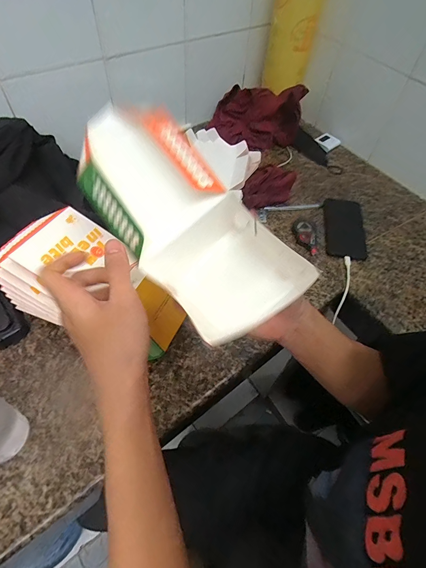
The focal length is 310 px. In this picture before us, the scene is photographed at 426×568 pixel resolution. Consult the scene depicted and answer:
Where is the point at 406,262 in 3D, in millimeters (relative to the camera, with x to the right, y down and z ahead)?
(374, -41, 600)

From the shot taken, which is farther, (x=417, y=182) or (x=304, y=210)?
(x=417, y=182)

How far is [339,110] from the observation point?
93.3 centimetres

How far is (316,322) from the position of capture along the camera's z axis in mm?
354

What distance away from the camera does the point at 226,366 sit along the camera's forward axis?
1.526ft

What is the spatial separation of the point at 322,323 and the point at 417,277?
338 mm

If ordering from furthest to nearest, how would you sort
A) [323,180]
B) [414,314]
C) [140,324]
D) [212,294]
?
[323,180], [414,314], [212,294], [140,324]

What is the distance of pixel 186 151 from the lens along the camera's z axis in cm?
27.9

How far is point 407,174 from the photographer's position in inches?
42.08

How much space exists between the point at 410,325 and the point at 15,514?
0.611m

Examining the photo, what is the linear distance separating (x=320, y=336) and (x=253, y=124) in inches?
25.12

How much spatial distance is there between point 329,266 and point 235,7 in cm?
78.8

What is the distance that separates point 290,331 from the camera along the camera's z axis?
0.337 m

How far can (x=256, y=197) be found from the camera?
25.81 inches

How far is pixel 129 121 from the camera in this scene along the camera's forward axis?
29.0cm

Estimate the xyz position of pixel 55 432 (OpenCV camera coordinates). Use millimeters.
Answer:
(-204, 192, 401)

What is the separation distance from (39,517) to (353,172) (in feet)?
2.848

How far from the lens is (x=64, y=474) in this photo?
14.76 inches

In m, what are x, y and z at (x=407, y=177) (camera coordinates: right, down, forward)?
(0.683, -0.375, 1.091)

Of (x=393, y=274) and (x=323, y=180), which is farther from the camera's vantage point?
(x=323, y=180)

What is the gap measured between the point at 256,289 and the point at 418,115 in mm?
750

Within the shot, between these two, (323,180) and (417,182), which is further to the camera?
(417,182)

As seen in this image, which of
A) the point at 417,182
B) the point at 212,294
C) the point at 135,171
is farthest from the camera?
the point at 417,182
